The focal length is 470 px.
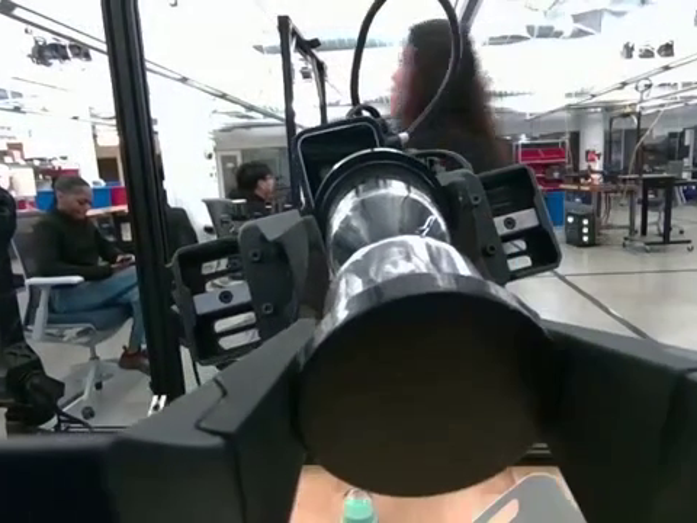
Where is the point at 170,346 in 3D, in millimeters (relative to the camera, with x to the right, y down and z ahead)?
(-252, 121, 688)

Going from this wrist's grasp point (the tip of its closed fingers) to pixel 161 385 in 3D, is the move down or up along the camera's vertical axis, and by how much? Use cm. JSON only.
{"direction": "down", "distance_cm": 16.0}

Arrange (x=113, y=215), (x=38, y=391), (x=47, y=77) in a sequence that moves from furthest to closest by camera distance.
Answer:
(x=47, y=77)
(x=113, y=215)
(x=38, y=391)

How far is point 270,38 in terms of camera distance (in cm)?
473.7

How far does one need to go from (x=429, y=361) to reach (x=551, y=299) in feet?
13.762

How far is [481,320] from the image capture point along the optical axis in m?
0.081

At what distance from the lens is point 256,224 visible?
0.714 ft

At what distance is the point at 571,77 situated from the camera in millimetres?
4984

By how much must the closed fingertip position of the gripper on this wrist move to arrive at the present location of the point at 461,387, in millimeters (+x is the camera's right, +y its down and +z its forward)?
(3, 4, -24)

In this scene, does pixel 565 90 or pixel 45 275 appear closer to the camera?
pixel 45 275

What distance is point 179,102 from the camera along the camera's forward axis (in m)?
4.834

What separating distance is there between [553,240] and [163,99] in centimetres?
519.5

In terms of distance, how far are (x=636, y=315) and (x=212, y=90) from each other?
14.414ft

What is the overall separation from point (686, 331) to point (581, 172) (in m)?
2.709

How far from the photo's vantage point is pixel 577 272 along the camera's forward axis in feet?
15.051

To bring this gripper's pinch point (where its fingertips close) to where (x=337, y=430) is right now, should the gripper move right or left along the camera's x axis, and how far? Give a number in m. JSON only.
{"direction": "left", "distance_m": 0.019}

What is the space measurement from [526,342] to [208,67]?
5300mm

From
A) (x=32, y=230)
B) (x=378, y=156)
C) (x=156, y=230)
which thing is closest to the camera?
(x=378, y=156)

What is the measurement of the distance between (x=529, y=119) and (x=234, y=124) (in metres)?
3.232

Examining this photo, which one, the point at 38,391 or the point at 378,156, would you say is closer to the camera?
the point at 378,156

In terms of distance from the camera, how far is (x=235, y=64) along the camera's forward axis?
482.4cm

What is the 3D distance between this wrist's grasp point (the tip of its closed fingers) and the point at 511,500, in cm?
45.5

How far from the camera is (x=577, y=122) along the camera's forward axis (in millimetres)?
5186

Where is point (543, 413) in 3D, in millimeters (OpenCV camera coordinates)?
(37, 29, 87)

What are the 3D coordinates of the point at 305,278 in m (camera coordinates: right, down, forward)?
(-0.015, 0.006, 0.169)

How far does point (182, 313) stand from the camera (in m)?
0.225
